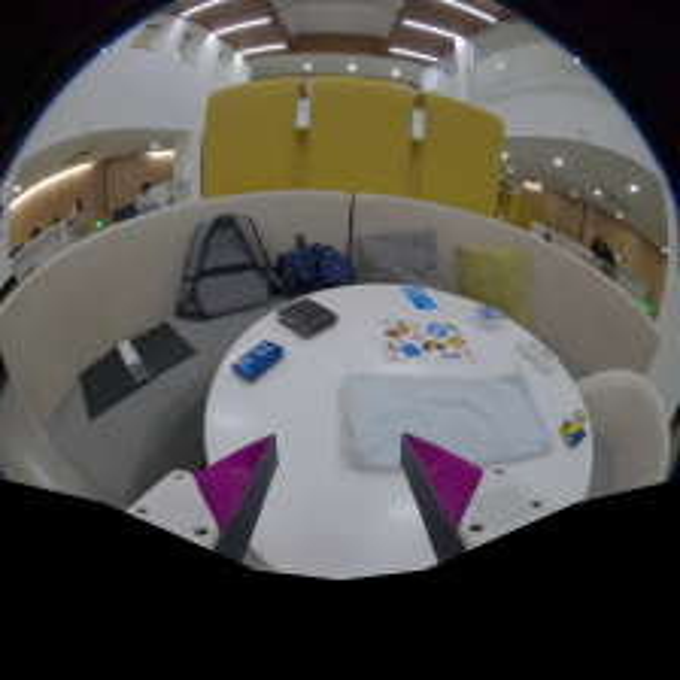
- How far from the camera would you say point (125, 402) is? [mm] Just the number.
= 597
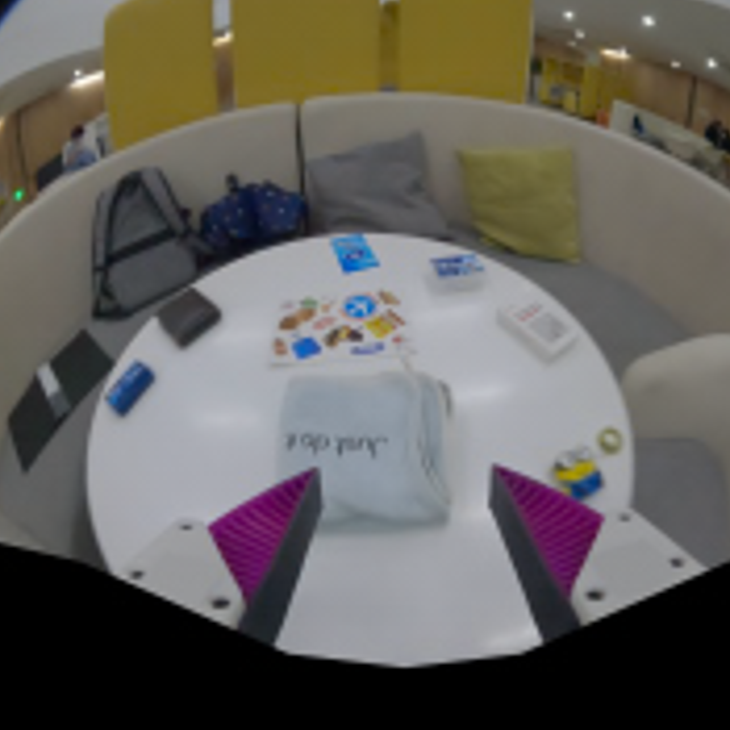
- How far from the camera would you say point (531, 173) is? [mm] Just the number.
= 982
